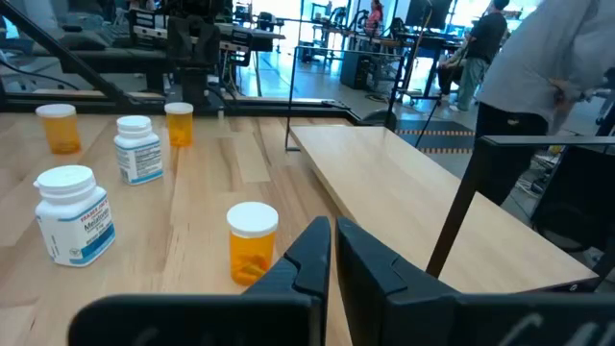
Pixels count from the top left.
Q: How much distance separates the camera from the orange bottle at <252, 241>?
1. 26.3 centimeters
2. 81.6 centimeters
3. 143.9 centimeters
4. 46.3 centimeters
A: 1. 26.3 centimeters
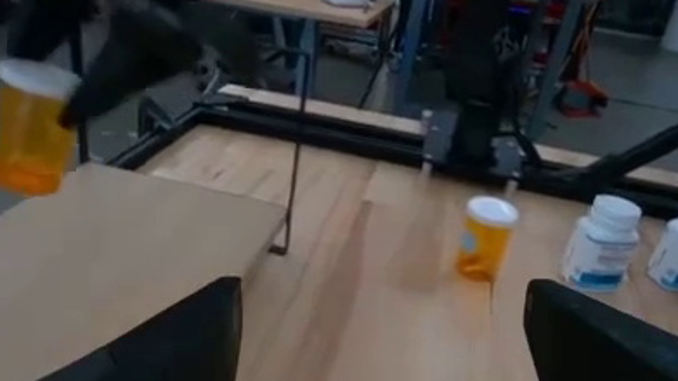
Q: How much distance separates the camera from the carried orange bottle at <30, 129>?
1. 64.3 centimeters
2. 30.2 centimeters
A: 2. 30.2 centimeters
